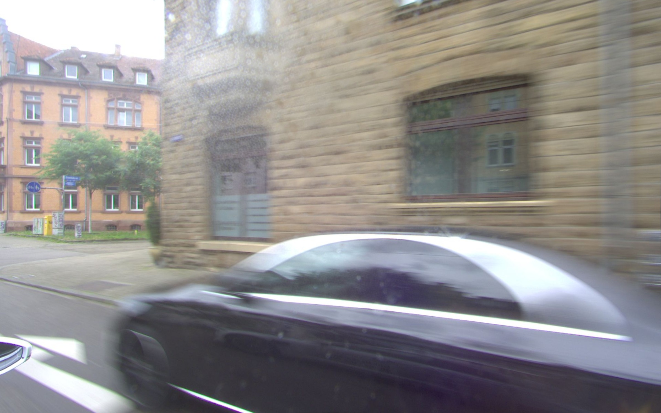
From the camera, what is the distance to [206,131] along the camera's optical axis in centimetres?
862

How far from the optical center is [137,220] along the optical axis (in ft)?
102

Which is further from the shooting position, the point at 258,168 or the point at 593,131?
the point at 258,168

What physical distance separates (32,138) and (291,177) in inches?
1316

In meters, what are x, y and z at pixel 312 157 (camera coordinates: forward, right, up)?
(7.06, -0.39, 1.10)

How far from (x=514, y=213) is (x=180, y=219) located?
7879mm

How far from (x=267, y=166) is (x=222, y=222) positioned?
305 inches

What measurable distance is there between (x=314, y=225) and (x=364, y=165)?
1.59 metres

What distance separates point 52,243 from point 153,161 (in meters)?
6.91

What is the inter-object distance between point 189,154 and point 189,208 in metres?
1.37

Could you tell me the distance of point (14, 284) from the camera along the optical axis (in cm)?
774

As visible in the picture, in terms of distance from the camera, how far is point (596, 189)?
4.79 meters

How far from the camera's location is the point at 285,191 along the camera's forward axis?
24.2 ft

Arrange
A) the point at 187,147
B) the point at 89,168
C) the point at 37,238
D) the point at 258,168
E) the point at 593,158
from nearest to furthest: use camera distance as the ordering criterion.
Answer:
the point at 593,158 < the point at 187,147 < the point at 258,168 < the point at 37,238 < the point at 89,168

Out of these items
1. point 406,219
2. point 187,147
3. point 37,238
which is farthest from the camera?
point 37,238

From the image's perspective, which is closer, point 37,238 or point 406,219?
point 406,219

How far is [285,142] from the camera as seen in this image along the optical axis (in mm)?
7433

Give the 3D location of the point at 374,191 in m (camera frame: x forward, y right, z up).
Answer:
(6.41, 0.83, 0.39)

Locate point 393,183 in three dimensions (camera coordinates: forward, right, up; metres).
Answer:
(6.26, 1.16, 0.53)

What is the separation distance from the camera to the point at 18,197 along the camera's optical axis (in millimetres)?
28664

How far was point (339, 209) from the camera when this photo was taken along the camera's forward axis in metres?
6.75

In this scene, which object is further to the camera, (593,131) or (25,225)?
(25,225)

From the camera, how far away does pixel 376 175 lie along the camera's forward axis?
6.38 meters
